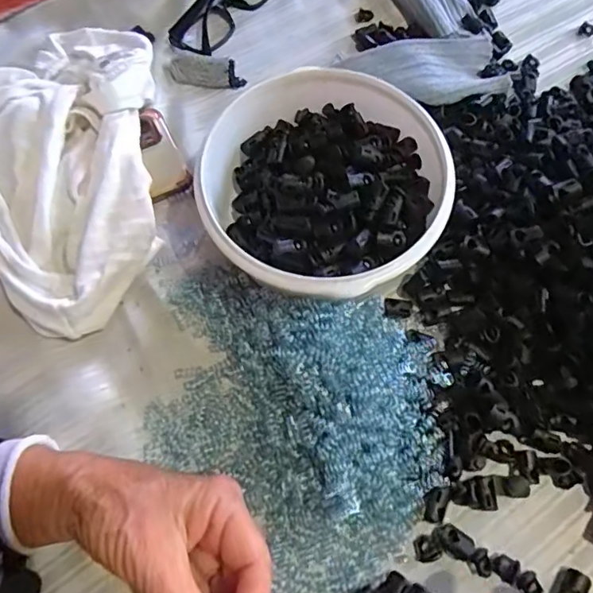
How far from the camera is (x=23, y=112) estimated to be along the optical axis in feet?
1.372

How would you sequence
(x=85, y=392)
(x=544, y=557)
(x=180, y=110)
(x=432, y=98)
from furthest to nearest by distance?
(x=180, y=110) → (x=432, y=98) → (x=85, y=392) → (x=544, y=557)

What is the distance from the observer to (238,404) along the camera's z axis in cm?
36.9

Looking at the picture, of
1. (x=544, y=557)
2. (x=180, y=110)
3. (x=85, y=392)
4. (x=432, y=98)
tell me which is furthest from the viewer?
(x=180, y=110)

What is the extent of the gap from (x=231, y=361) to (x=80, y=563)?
0.141m

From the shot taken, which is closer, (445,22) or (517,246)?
(517,246)

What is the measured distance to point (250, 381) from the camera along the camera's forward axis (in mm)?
367

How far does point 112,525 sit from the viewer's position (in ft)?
0.948

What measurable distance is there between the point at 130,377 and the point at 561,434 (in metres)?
0.286

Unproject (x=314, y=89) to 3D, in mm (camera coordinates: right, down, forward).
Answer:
(13, -150, 379)

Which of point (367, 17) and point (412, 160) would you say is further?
point (367, 17)

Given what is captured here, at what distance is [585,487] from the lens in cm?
34.4

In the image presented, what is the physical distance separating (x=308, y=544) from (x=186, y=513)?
0.272ft

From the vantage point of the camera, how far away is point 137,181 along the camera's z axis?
39.2cm

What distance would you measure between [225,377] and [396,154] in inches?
7.64

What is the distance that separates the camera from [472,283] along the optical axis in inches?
14.77

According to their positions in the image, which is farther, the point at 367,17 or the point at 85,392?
the point at 367,17

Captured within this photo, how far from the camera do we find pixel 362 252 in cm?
33.5

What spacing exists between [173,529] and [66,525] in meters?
0.062

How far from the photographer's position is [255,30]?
19.20 inches

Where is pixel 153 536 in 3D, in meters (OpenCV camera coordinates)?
(-0.070, 0.116, 0.287)

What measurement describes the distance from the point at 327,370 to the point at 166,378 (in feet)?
0.373

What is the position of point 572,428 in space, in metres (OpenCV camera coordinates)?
(0.177, 0.083, 0.351)
